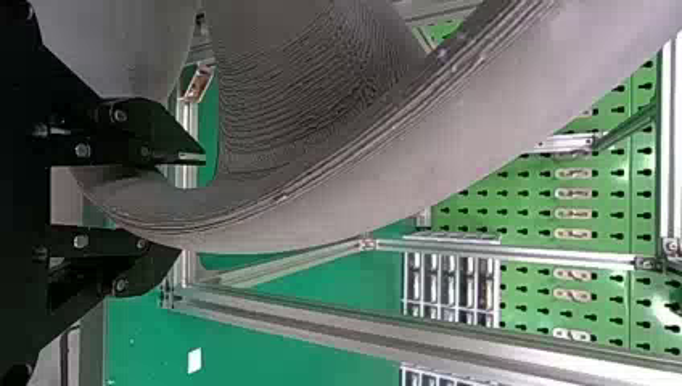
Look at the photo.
In this image, the depth of the spot at pixel column 594, row 163 is roughly 81 cm.
In this image, the depth of the spot at pixel column 493, row 283 is roughly 78 cm.
In this image, the depth of the spot at pixel column 640, row 171 is roughly 77 cm.
In this image, the depth of the spot at pixel column 423, row 309 is roughly 85 cm.
In this image, the depth of the spot at pixel column 198, row 272 is roughly 27 cm.
In this image, the depth of the spot at pixel column 298, row 362 is roughly 43 cm.
